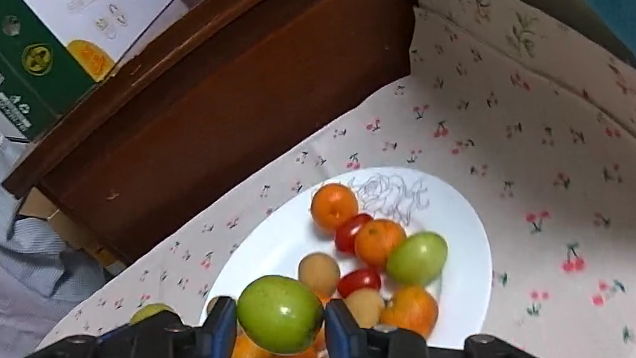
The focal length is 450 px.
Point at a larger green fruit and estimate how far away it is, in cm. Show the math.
Position in the image: (279, 313)
Edges: (241, 294), (316, 332)
Apparent size = √((316 - 241)² + (332 - 294)²) = 84 px
True size ≈ 2.8 cm
Distance = focal length · true size / apparent size = 450 · 2.8 / 84 = 15.0 cm
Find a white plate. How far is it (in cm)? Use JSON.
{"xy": [416, 198], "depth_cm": 28.1}
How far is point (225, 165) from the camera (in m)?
0.45
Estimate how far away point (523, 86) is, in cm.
25.3
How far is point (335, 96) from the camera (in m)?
0.41
